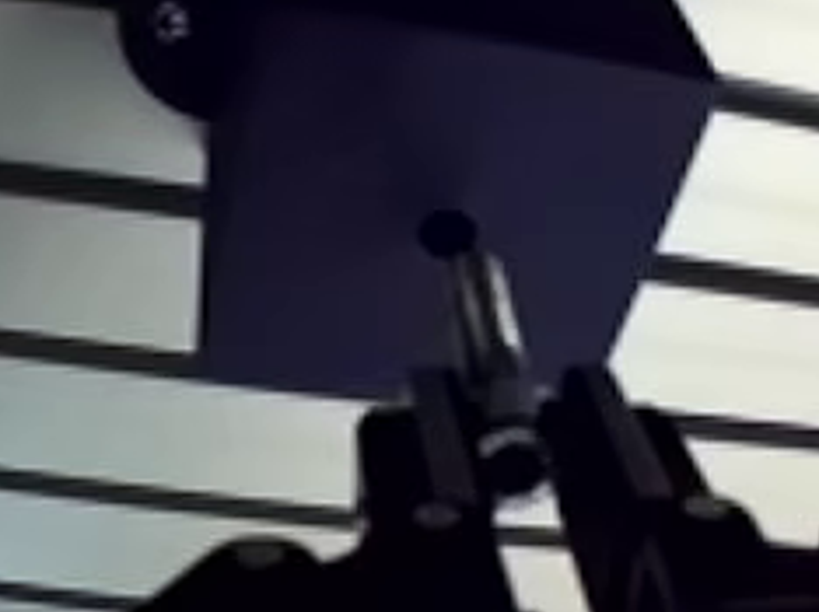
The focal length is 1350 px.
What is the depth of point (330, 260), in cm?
22.5
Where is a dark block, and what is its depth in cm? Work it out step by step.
Location: (474, 78)
Opposite edges: (222, 108), (677, 189)
Span in pixels = √((677 - 222)² + (189 - 108)²) = 462 px
True span ≈ 7.6 cm
Depth = focal length · true span / span in pixels = 1350 · 7.6 / 462 = 22.2 cm
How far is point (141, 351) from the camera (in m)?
0.34
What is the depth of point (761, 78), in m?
0.28
